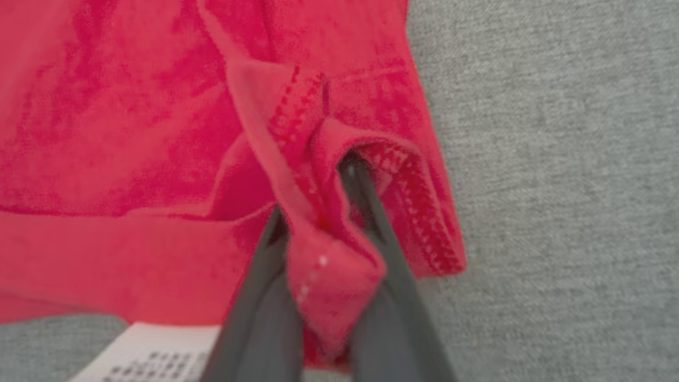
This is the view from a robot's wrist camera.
What's the distance to the point at (139, 49) from the camera position? [mm] Roughly is fine.
=> About 152 millimeters
Need depth of the point at (44, 83) from the camera. [mm] Roughly is fine.
=> About 154 millimeters
how far away is the point at (556, 2) from the camera in this shot
[mm] Roughly is fine.
=> About 131 millimeters
